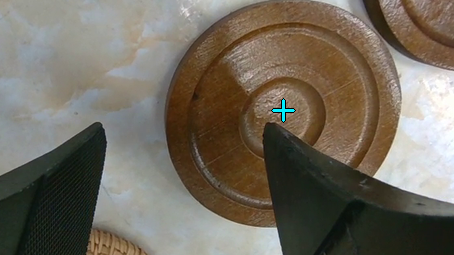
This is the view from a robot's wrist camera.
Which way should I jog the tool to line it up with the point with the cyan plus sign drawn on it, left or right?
right
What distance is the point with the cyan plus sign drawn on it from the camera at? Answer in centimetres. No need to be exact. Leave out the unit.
16
